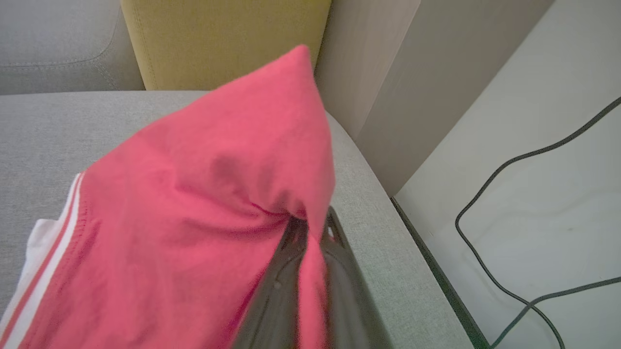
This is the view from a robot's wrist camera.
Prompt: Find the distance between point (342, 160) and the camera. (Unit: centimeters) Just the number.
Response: 31.2

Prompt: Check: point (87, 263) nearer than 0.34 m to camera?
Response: Yes.

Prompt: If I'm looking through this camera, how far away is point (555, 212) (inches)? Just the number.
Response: 14.6

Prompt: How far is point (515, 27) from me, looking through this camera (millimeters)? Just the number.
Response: 338

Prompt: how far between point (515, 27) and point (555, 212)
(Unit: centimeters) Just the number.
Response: 29.6

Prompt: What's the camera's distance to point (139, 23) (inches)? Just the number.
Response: 12.5

